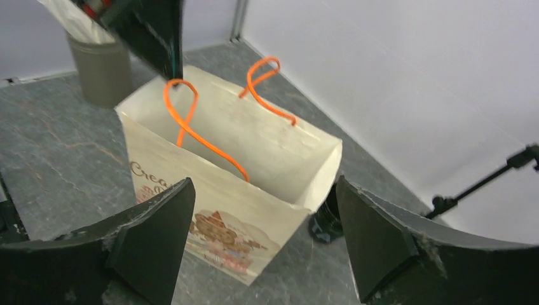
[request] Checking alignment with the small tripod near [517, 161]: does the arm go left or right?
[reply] right
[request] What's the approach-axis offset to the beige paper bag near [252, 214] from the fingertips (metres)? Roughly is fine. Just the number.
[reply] 0.05
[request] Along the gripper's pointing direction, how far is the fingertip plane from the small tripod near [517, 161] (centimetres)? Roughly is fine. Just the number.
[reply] 16
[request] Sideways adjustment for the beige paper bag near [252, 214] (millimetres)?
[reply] 15 to the left
